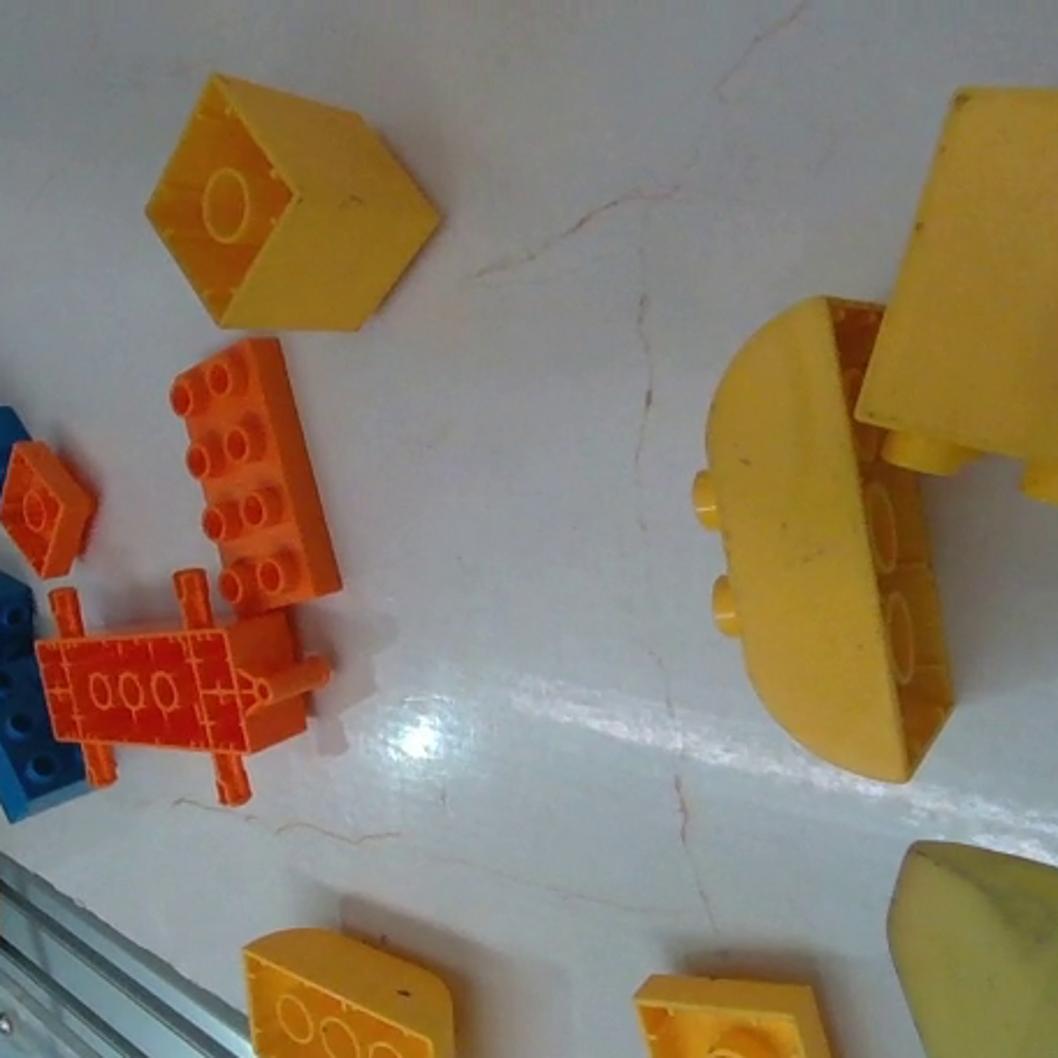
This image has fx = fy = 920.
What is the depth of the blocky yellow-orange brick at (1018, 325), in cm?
9.8
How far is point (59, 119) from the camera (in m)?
0.261
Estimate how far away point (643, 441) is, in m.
0.165
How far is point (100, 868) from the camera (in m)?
0.323
